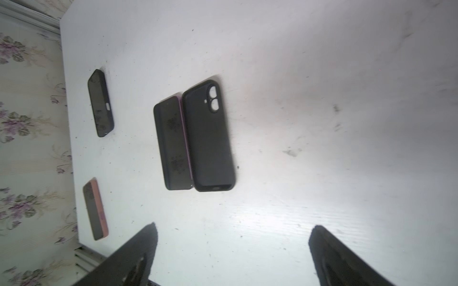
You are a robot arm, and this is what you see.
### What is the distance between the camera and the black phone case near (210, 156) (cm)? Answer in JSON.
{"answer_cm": 24.0}

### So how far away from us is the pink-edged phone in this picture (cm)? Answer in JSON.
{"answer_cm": 43.6}

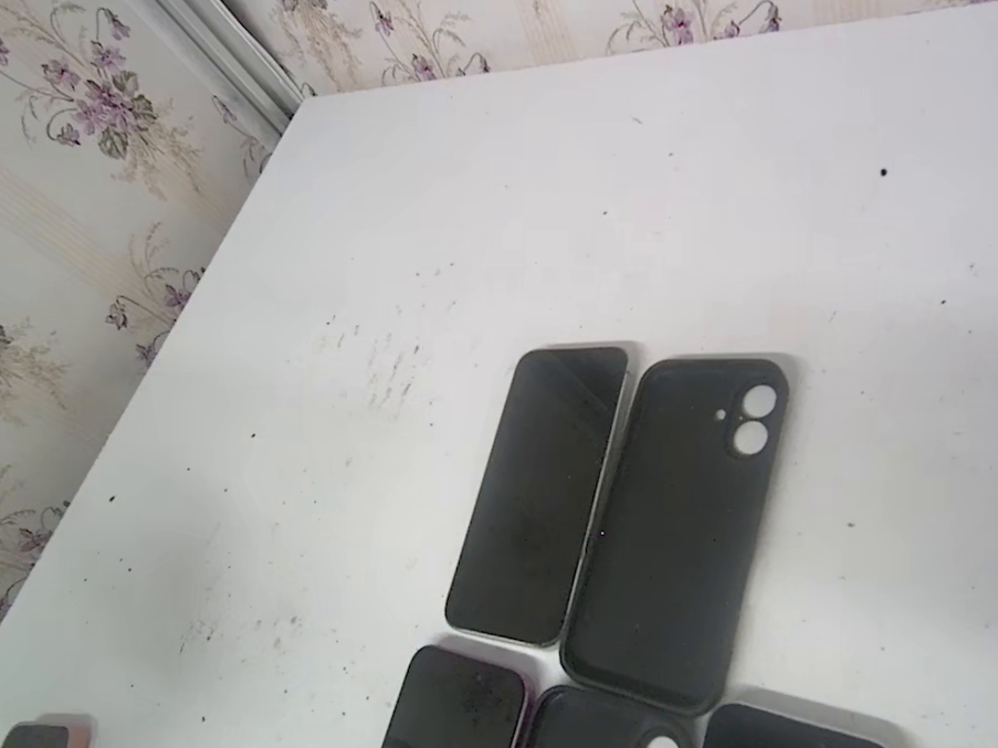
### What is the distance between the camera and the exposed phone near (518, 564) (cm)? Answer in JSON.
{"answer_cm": 36.1}

